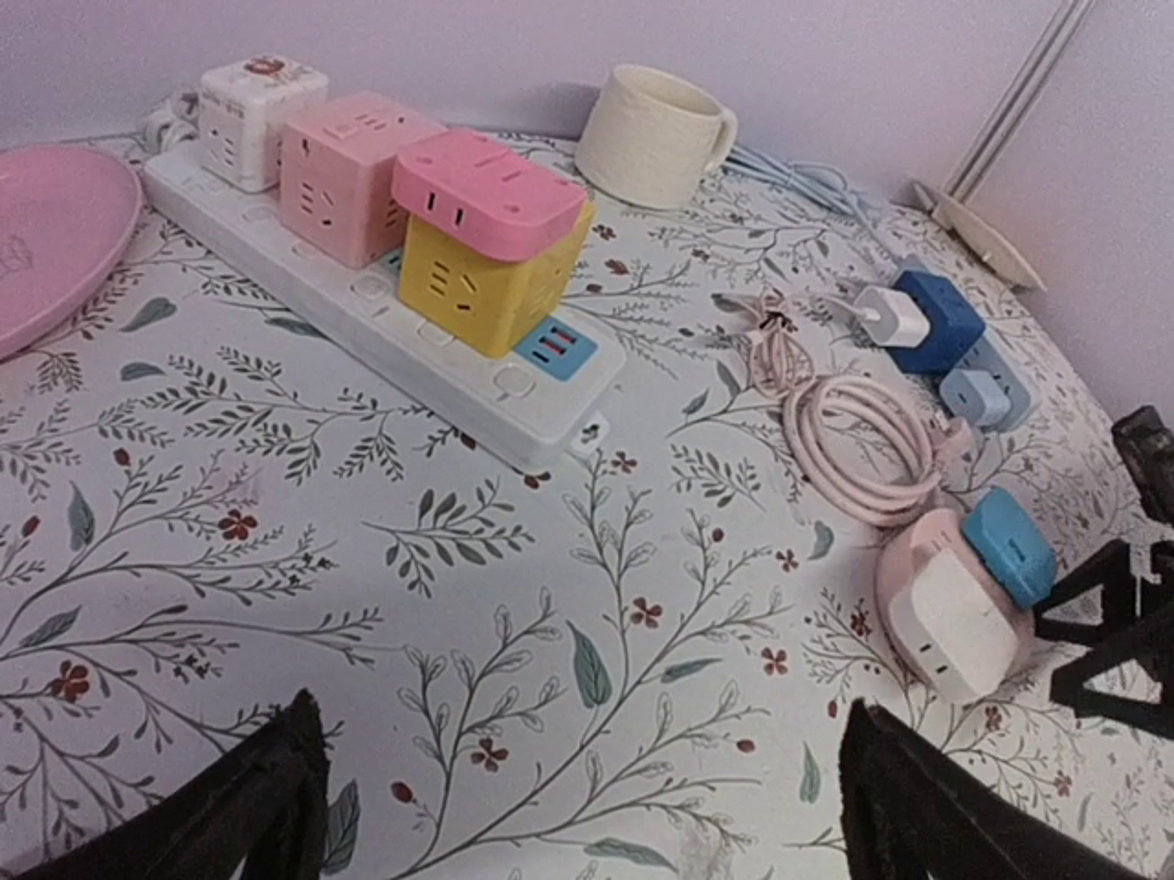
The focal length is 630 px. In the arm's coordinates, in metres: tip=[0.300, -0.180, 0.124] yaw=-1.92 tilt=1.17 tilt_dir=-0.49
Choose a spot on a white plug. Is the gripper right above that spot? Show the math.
White plug: at (951, 633)
Going straight down, the gripper lands at: (472, 808)
Error right in the picture ~ 0.204 m
Error up in the picture ~ 0.065 m
Picture right, in the arm's axes = (cos(yaw), sin(yaw)) = (cos(-1.92), sin(-1.92)) = (-0.342, -0.940)
Picture up, in the arm's axes = (-sin(yaw), cos(yaw)) = (0.940, -0.342)
Move = error right * picture right + error up * picture up = 0.204 * (-0.342, -0.940) + 0.065 * (0.940, -0.342) = (-0.009, -0.214) m
Goal = tip + move = (0.300, -0.180) + (-0.009, -0.214) = (0.291, -0.394) m
Length of the move = sqrt((-0.009)**2 + (-0.214)**2) = 0.214 m
Lined up (within 0.02 m)? 0.214 >= 0.02, so no
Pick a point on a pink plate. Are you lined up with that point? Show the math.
Pink plate: at (70, 200)
Going straight down, the gripper lands at: (472, 808)
Error right in the picture ~ -0.291 m
Error up in the picture ~ 0.264 m
Picture right, in the arm's axes = (cos(yaw), sin(yaw)) = (cos(-1.92), sin(-1.92)) = (-0.342, -0.940)
Picture up, in the arm's axes = (-sin(yaw), cos(yaw)) = (0.940, -0.342)
Move = error right * picture right + error up * picture up = -0.291 * (-0.342, -0.940) + 0.264 * (0.940, -0.342) = (0.348, 0.183) m
Goal = tip + move = (0.300, -0.180) + (0.348, 0.183) = (0.648, 0.003) m
Length of the move = sqrt(0.348**2 + 0.183**2) = 0.393 m
Lined up (within 0.02 m)? 0.393 >= 0.02, so no
